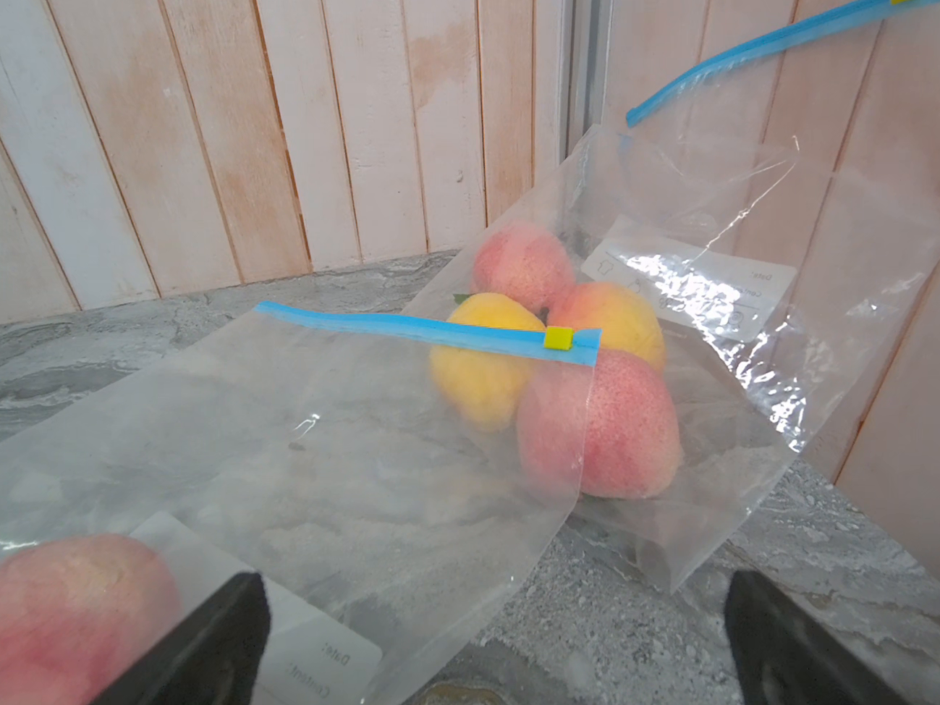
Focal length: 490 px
What's the planar correction from the current tool axis to the blue zipper strip near column 868, row 9?
Options: right: 17.7 centimetres; up: 11.0 centimetres | left: 17.7 centimetres; down: 11.0 centimetres | left: 17.7 centimetres; up: 11.0 centimetres | right: 17.7 centimetres; down: 11.0 centimetres
Answer: right: 17.7 centimetres; up: 11.0 centimetres
Looking at the gripper, is the bag near column 308, row 452 off to its left or its right?
Options: right | left
Answer: left
How far must I push the gripper forward so the fingertips line up with the blue zipper strip near column 868, row 9?
Options: 36.2 centimetres | 21.3 centimetres | 61.8 centimetres
Answer: 21.3 centimetres
fingertips to the bag near column 308, row 452, forward component along the approach axis only?
Options: 16.9 centimetres | 26.9 centimetres | 42.8 centimetres
Answer: 16.9 centimetres
